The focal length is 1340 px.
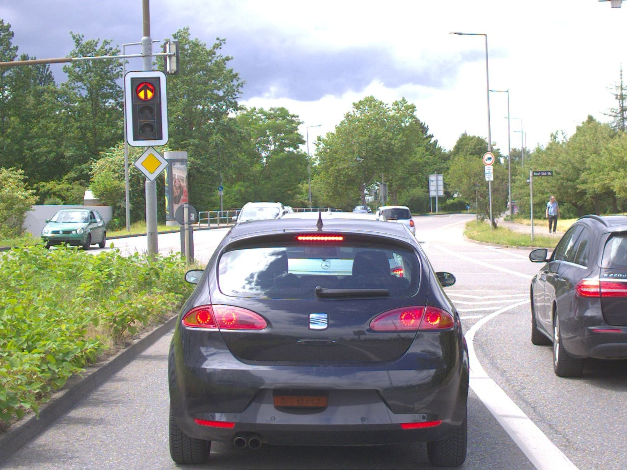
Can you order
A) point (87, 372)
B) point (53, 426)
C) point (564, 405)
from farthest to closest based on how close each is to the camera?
point (564, 405), point (87, 372), point (53, 426)

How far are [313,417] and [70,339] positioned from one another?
3.90 m

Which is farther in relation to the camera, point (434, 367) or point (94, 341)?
point (94, 341)

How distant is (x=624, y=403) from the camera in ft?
35.2

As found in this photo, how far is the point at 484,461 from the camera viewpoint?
8191mm

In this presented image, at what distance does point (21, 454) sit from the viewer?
8.12 meters

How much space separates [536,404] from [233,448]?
4.06 m

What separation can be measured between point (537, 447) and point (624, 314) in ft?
8.38

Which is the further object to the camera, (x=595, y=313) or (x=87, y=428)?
(x=595, y=313)

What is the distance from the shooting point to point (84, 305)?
13.6 meters

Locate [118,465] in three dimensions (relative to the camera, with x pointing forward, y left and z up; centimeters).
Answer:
(796, 116, -135)

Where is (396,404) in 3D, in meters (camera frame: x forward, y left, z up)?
(7.15, -0.44, -0.90)

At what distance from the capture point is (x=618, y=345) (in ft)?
35.6

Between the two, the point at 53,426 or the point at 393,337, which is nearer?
the point at 393,337

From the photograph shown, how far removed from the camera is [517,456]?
835cm

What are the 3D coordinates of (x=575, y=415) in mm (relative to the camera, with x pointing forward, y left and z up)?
(10343, -2017, -1382)

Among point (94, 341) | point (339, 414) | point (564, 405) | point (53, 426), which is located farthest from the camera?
point (94, 341)

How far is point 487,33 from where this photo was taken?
6859 cm

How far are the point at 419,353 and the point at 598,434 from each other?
2437 millimetres

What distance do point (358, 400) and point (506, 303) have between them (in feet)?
48.5

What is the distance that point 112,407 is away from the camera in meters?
10.3

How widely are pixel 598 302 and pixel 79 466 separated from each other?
4857mm

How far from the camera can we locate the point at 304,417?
7.29 m
